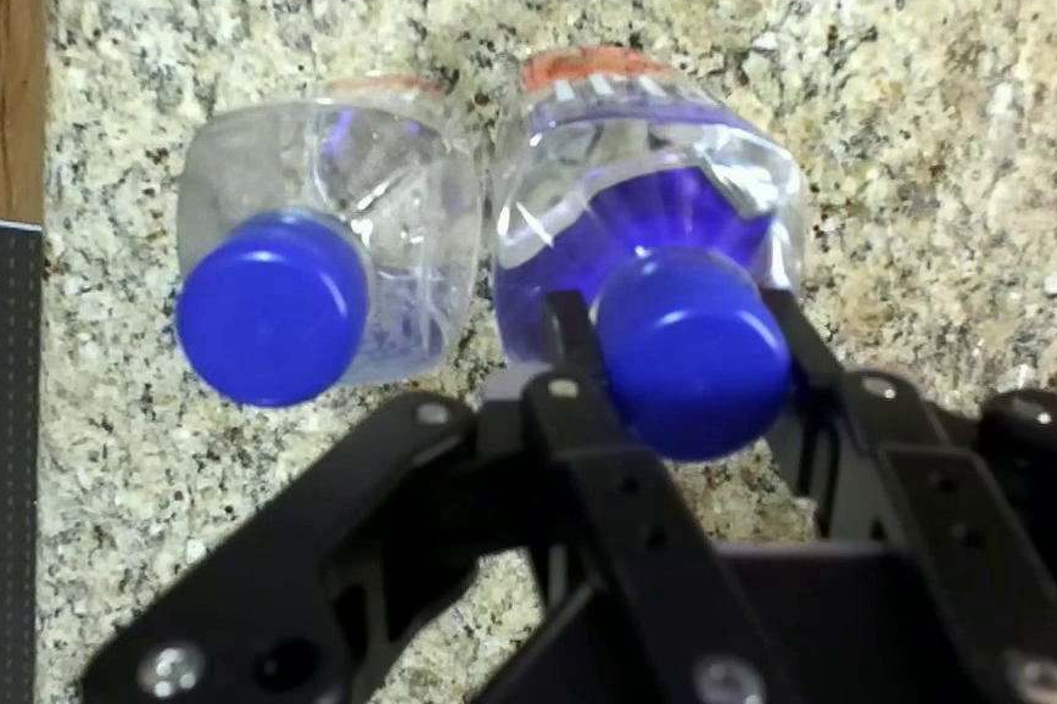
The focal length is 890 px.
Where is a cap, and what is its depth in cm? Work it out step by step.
Location: (272, 300)
Opposite edges: (177, 308), (367, 308)
Size in the image = 367 - 177 = 190 px
Actual size ≈ 2.9 cm
Depth = focal length × actual size / size in the image = 890 × 2.9 / 190 = 13.6 cm
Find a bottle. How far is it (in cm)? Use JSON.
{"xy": [331, 184], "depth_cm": 16.6}
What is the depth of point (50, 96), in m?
0.31
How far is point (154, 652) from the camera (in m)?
0.08
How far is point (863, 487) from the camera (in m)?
0.11
